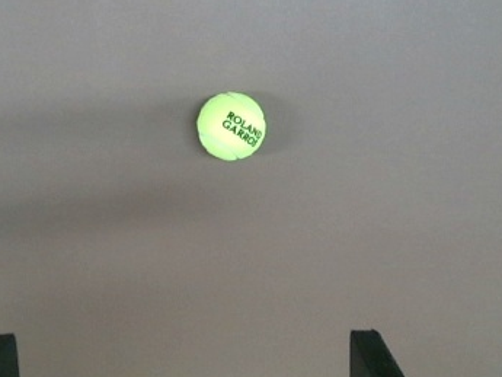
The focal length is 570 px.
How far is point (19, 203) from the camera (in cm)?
62.7
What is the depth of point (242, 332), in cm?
65.8
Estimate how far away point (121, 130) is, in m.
0.608
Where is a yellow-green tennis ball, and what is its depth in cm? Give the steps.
Location: (233, 125)
Edges: (207, 102), (255, 150)
Apparent size = √((255 − 207)² + (150 − 102)²) = 68 px
Physical size ≈ 6.8 cm
Depth = focal length × physical size ÷ apparent size = 570 × 6.8 ÷ 68 = 57.0 cm
